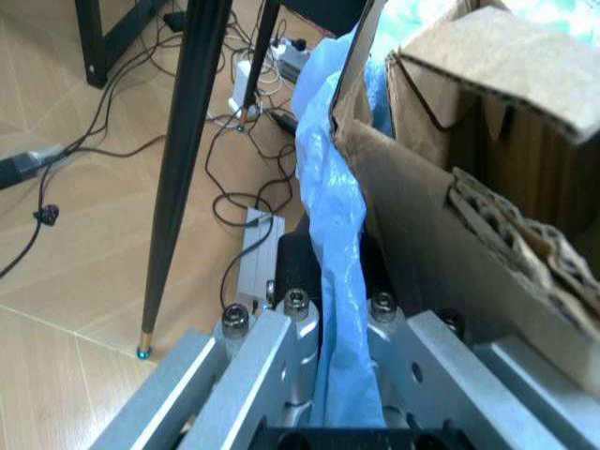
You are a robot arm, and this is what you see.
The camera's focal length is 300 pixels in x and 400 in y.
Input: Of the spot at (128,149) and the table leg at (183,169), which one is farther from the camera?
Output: The spot at (128,149)
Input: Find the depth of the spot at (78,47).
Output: Around 116.3 cm
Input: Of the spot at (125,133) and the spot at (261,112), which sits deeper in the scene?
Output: The spot at (261,112)
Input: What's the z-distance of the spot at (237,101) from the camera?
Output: Around 125.9 cm
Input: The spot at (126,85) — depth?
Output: Around 114.9 cm
